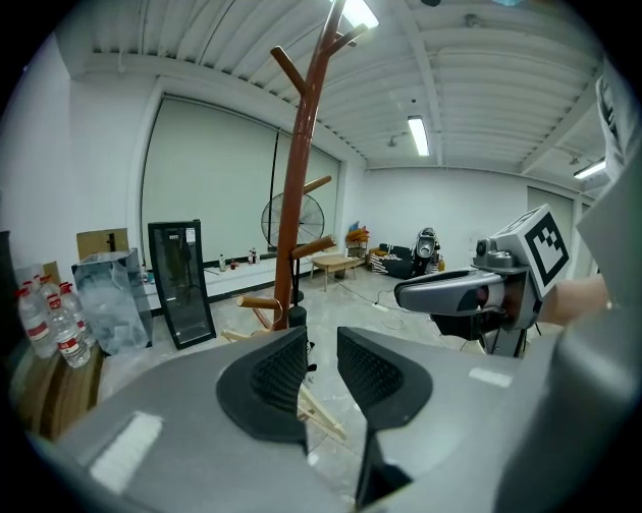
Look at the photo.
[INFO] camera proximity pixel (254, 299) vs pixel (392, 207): Pixel (254, 299)
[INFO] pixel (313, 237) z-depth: 6 feet
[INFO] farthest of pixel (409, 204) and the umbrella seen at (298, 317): Pixel (409, 204)
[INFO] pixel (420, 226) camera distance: 11 feet
